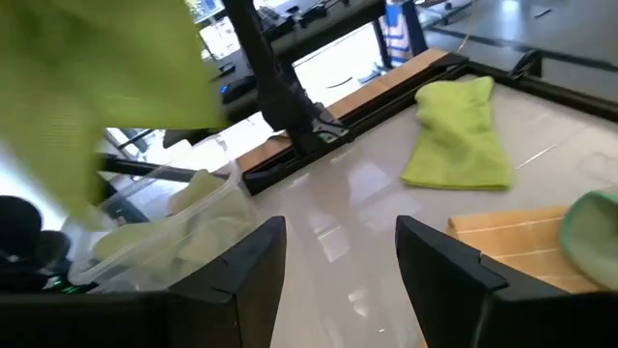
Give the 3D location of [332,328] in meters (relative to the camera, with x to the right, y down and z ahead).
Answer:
(0.021, 0.184, 0.376)

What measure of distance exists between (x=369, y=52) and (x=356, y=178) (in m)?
2.793

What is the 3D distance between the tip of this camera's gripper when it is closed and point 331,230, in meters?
0.389

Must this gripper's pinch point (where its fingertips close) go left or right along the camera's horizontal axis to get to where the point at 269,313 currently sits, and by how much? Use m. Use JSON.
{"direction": "left", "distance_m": 0.023}

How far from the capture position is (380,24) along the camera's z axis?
8.594 ft

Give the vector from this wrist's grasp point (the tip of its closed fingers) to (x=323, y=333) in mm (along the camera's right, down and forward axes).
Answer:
(0, 171, 267)

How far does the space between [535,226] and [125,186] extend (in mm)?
621

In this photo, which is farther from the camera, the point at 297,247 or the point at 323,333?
the point at 297,247

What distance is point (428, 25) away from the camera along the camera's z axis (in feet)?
10.601

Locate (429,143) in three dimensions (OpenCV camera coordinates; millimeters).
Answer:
(195, -55, 536)

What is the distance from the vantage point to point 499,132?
1.644ft

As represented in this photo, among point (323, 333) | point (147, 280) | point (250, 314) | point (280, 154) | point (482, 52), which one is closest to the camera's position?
point (250, 314)

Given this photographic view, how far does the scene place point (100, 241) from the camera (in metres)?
0.455

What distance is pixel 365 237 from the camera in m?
0.456

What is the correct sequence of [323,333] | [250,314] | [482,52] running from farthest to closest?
[482,52] > [323,333] > [250,314]

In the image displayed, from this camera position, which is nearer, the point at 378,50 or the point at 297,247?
the point at 297,247

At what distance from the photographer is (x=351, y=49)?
312.3cm

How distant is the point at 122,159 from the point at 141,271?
209mm

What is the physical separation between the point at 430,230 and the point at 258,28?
1.607 feet

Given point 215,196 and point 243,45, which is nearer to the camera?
point 215,196

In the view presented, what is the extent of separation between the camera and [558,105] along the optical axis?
49.2 centimetres

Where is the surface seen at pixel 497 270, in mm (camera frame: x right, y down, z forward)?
(39, 20, 66)

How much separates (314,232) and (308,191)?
0.103 meters

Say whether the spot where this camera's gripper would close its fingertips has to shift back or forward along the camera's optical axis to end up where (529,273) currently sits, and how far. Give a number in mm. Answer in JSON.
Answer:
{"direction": "forward", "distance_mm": 209}

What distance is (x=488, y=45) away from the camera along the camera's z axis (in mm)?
2544

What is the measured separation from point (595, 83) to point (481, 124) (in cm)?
191.8

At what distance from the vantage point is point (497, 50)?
2.425 meters
